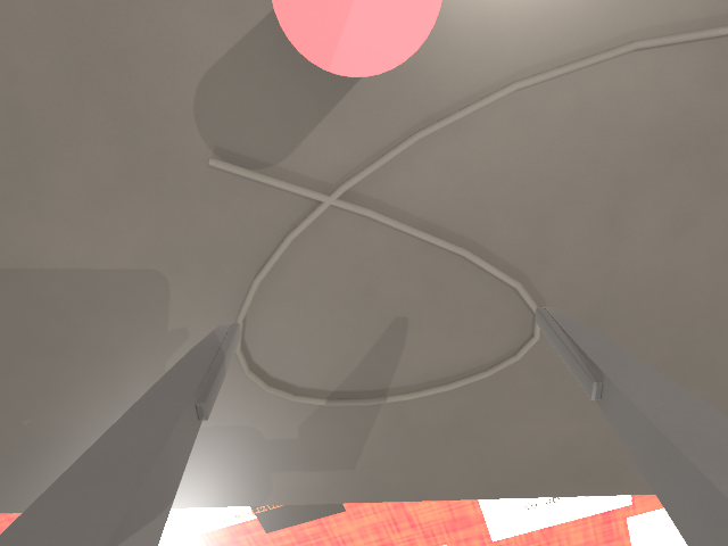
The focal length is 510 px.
Is the cylinder at (357, 32) at a distance of less than 0.06 m from the tips of the gripper fingers? Write 1 for yes and 0 for no. Answer: 0
how far is pixel (415, 65) away from the gripper tips
Give it in meters. Tell me briefly. Answer: I'd put it at 0.103 m.
quick check: pixel (404, 249) left or right of the tool tip
Tell me briefly. Answer: Right, no doubt.
